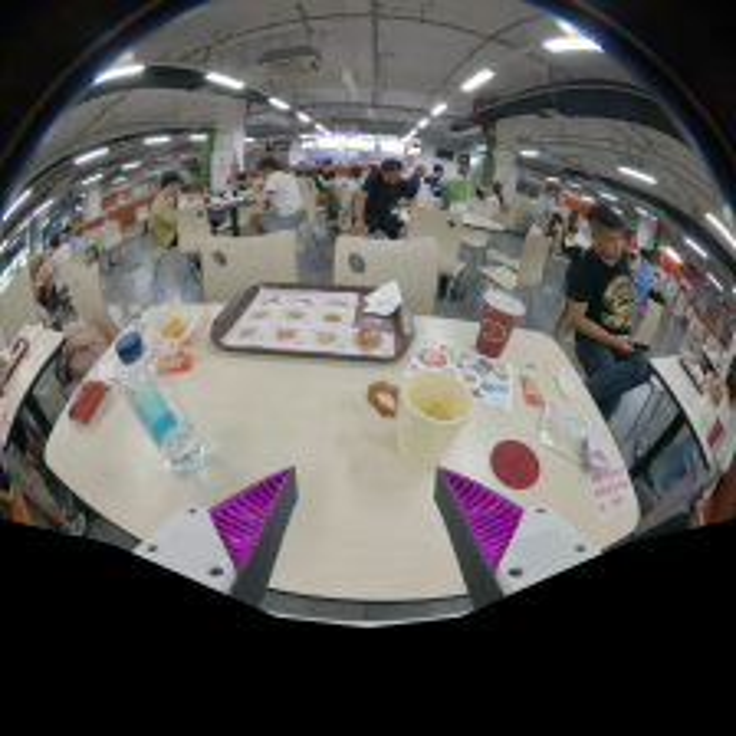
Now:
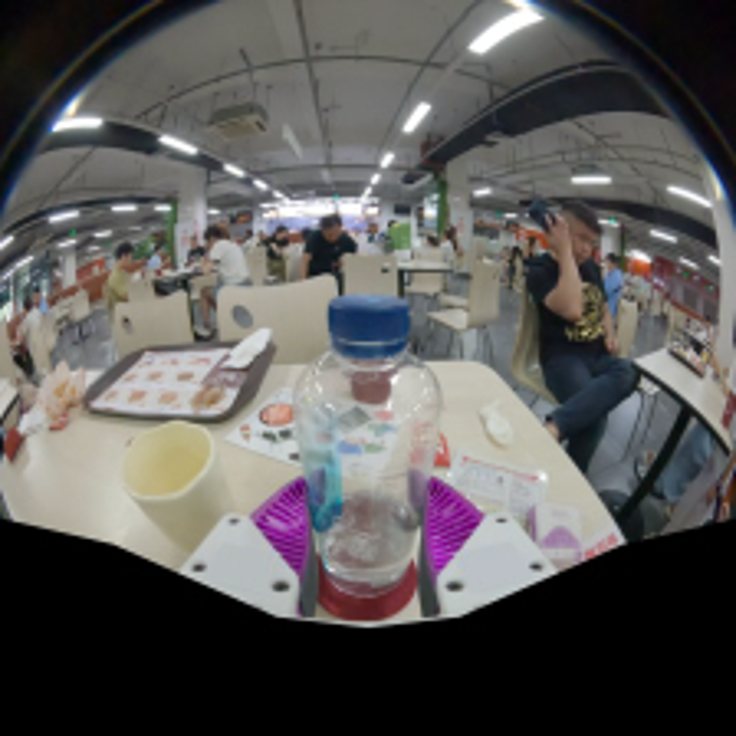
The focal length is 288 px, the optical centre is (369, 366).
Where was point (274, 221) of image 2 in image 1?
[312, 151]
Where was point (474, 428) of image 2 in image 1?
[552, 384]
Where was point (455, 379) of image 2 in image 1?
[532, 346]
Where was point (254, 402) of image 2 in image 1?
[411, 346]
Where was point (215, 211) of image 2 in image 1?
[251, 140]
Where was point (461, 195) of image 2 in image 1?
[508, 152]
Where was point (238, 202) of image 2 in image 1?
[275, 131]
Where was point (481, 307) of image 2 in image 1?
[529, 273]
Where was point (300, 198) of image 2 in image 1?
[341, 132]
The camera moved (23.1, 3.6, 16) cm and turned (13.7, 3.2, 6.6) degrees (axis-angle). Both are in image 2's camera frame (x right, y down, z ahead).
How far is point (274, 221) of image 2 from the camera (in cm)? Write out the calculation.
Match in image 1: (312, 151)
Lens distortion: too large to triangulate
Depth by eye ~ 693.5 cm
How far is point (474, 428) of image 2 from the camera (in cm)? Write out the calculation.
Match in image 1: (552, 384)
Lens distortion: too large to triangulate
Depth by eye ~ 37.6 cm
